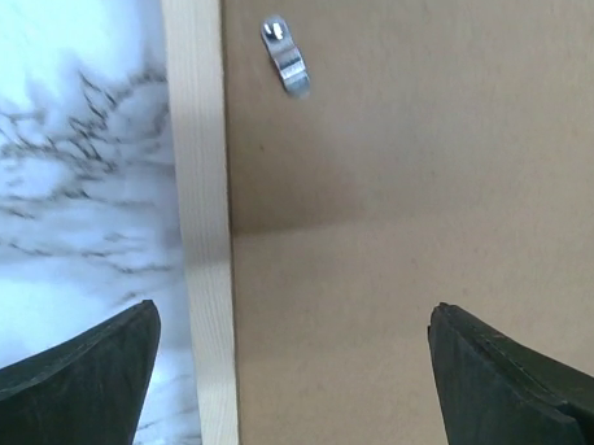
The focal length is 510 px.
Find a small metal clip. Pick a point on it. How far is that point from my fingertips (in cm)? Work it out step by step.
Where the fingertips would meet: pixel (296, 318), depth: about 14.9 cm
Small metal clip: pixel (284, 53), depth: about 15.1 cm
Ahead = object depth - fingertip depth = 15.1 - 14.9 = 0.2 cm
Right of the fingertips: about -0.4 cm
Down from the fingertips: about -7.8 cm
Total distance = sqrt(ahead^2 + right^2 + down^2) = sqrt(0.2^2 + (-0.4)^2 + (-7.8)^2) = 7.8 cm
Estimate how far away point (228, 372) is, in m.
0.199
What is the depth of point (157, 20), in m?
0.142
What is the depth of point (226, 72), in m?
0.150
